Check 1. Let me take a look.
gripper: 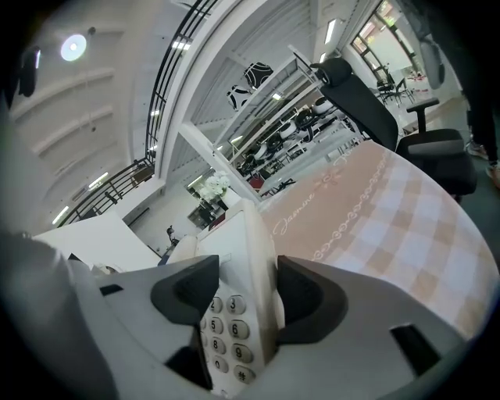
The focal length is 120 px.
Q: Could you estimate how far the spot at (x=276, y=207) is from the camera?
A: Estimated at 0.45m.
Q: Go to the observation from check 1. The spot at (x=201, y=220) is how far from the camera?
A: About 4.81m from the camera.
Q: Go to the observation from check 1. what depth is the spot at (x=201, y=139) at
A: Around 2.00m.
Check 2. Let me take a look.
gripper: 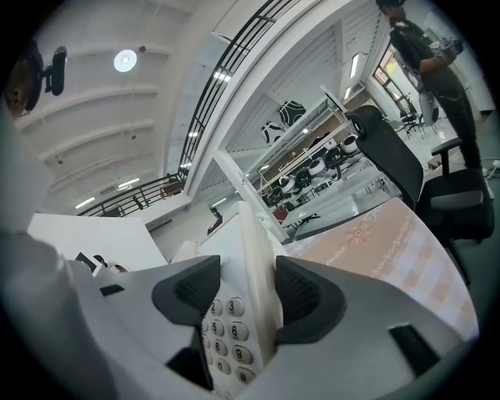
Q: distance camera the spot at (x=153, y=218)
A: Close to 3.06m.
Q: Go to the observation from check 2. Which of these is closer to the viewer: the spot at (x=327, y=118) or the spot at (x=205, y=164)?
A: That would be the spot at (x=205, y=164).
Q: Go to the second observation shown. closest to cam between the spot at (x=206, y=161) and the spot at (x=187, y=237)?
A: The spot at (x=206, y=161) is closer.
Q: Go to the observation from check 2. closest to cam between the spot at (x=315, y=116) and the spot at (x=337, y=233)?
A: The closer one is the spot at (x=337, y=233).
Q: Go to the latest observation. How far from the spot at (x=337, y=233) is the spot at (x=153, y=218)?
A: I get 4.30m.
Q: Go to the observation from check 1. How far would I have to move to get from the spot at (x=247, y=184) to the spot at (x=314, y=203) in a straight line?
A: Around 2.02m, point to point.
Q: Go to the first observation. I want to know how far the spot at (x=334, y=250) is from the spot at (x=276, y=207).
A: It's about 0.29m.
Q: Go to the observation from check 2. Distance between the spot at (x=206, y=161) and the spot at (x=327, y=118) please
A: The distance is about 5.70m.
